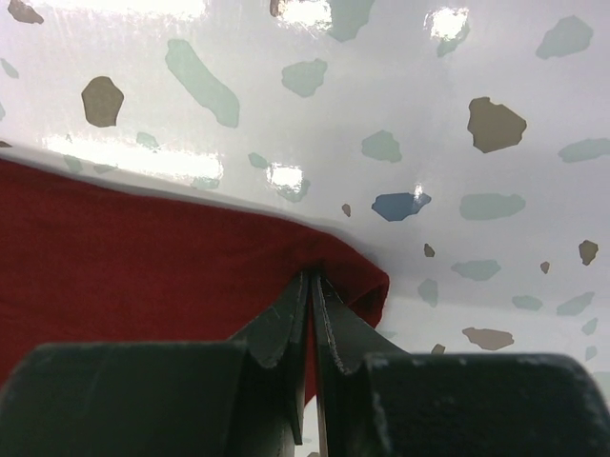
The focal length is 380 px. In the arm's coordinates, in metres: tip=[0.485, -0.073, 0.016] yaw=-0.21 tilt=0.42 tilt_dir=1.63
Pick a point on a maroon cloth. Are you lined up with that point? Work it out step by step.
Maroon cloth: pixel (102, 264)
Going straight down, the gripper lands at: (310, 273)
Error right in the image ≈ -0.089 m
Error up in the image ≈ 0.001 m
Image right, in the arm's axes = (cos(yaw), sin(yaw)) = (cos(-0.21), sin(-0.21)) = (0.978, -0.208)
Image up, in the arm's axes = (-sin(yaw), cos(yaw)) = (0.208, 0.978)
Move = error right · image right + error up · image up = -0.089 · (0.978, -0.208) + 0.001 · (0.208, 0.978) = (-0.087, 0.019) m
Goal = tip + move = (0.485, -0.073) + (-0.087, 0.019) = (0.398, -0.054) m
Distance to move = √((-0.087)² + 0.019²) = 0.089 m
Lined up (within 0.02 m)? 0.089 ≥ 0.02, so no
